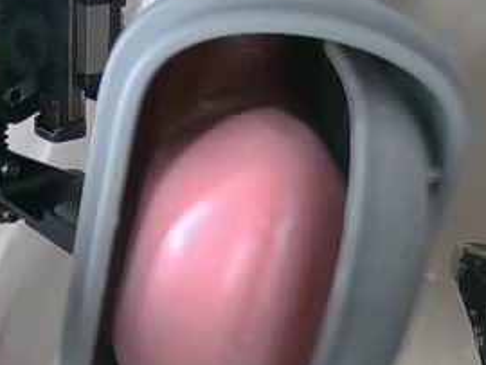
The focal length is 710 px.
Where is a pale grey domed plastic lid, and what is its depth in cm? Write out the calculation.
Pixel: (404, 115)
Endpoints: (86, 175), (423, 267)
Span in the image = √((423 − 86)² + (267 − 175)²) = 349 px
Actual span ≈ 3.8 cm
Depth = focal length × actual span ÷ span in the image = 710 × 3.8 ÷ 349 = 7.7 cm
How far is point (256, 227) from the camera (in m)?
0.07
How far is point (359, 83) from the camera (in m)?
0.07
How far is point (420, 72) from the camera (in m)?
0.07
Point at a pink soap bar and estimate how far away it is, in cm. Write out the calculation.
Pixel: (220, 308)
Endpoints: (127, 262), (325, 308)
Span in the image = √((325 − 127)² + (308 − 262)²) = 203 px
Actual span ≈ 2.1 cm
Depth = focal length × actual span ÷ span in the image = 710 × 2.1 ÷ 203 = 7.3 cm
